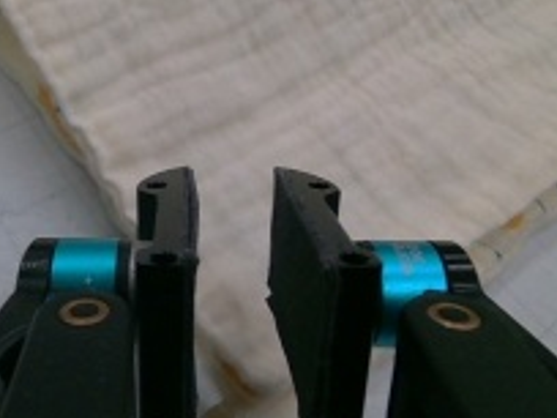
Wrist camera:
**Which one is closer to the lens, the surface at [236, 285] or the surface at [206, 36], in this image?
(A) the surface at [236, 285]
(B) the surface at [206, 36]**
A

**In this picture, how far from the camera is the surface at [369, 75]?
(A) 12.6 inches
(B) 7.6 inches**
B

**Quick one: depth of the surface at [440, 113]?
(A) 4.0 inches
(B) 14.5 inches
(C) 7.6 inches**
C

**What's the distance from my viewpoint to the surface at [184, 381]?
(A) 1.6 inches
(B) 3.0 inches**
B

